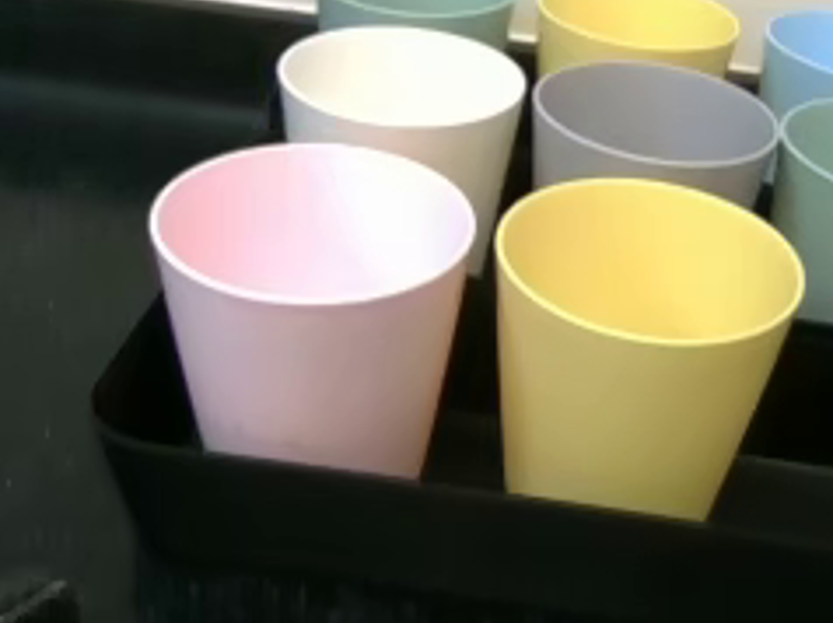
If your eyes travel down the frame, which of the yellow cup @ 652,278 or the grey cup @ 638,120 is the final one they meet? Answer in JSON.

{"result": "the yellow cup"}

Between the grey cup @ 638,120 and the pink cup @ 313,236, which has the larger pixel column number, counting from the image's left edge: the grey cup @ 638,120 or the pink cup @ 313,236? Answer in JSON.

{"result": "the grey cup"}

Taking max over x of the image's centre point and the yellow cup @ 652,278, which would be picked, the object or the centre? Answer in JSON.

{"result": "the object"}

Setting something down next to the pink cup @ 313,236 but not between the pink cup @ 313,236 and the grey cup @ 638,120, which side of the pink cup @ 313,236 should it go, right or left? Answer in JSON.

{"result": "left"}

